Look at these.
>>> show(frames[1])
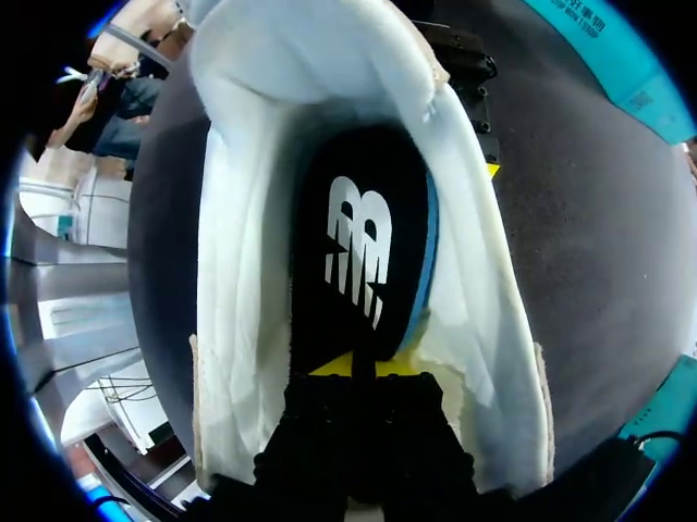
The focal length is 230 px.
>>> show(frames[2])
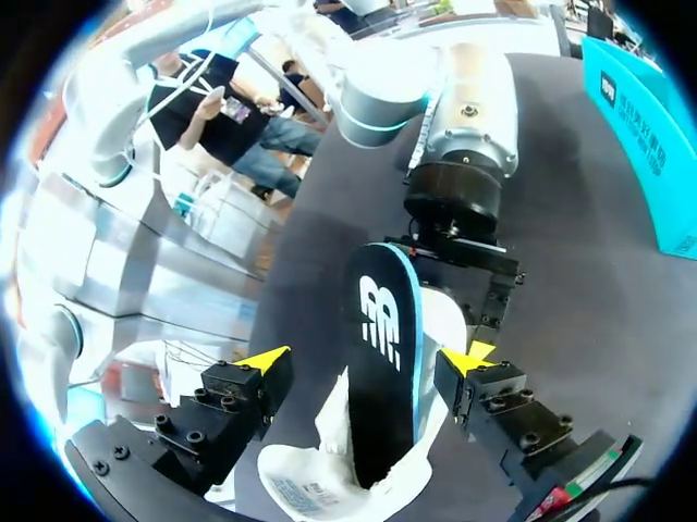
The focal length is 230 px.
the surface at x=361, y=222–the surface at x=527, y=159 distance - 26.7 cm
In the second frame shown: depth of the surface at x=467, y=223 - 14.1 cm
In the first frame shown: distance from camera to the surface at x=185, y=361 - 16.3 cm
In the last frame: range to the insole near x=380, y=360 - 13.7 cm
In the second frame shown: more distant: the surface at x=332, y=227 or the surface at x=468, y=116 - The surface at x=332, y=227
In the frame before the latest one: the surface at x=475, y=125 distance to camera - 7.7 cm
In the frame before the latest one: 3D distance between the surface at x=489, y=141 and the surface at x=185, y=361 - 28.8 cm
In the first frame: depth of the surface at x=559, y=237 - 11.1 cm
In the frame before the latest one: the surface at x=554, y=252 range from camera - 11.2 cm
